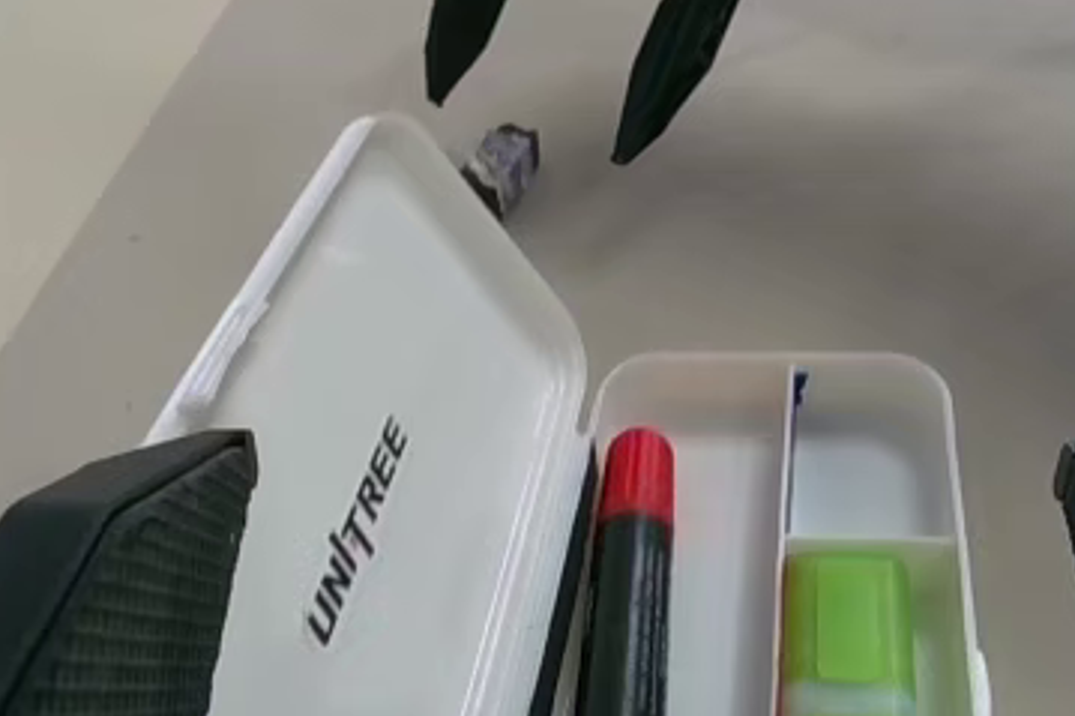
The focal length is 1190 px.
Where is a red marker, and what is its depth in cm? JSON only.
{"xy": [615, 693], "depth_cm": 22.7}
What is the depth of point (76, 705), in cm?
6.7
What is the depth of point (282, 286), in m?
0.215
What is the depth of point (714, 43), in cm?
37.2
